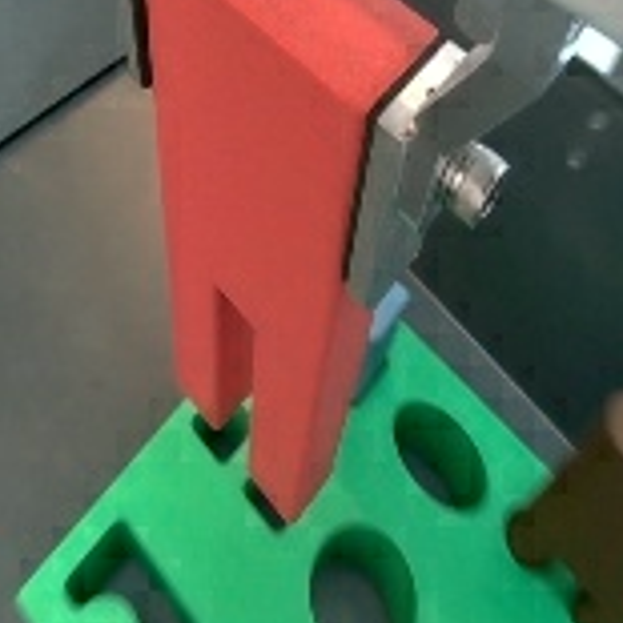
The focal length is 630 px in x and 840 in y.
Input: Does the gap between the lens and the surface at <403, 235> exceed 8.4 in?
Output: No
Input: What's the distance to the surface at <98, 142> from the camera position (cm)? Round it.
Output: Roughly 47 cm
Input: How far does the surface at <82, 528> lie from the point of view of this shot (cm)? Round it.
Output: Roughly 31 cm
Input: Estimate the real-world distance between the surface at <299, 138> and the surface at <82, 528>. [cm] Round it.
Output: Roughly 24 cm
